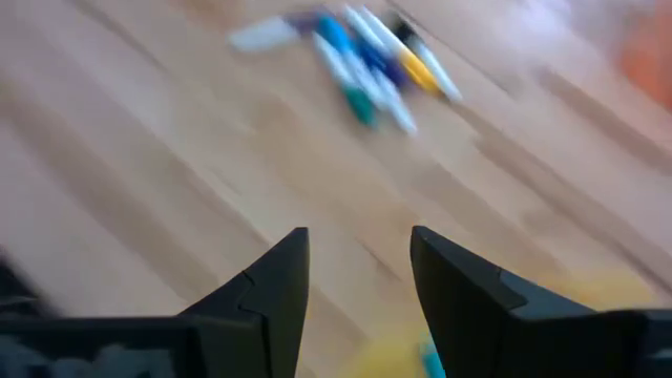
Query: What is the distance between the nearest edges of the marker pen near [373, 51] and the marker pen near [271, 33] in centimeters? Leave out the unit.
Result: 1.6
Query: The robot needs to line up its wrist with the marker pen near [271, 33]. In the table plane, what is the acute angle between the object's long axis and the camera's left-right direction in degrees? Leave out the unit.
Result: 19
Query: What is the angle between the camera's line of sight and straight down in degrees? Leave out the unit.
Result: 11
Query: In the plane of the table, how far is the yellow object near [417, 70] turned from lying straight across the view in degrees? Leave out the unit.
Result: 44
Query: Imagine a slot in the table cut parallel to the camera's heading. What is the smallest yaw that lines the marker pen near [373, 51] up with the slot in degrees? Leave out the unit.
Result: 38
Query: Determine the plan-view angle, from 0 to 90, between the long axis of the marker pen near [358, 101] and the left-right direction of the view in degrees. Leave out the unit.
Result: 61
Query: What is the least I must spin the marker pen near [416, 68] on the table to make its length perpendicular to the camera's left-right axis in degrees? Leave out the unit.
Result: 45
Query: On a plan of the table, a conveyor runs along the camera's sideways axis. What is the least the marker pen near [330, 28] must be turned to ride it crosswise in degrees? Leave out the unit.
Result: 36
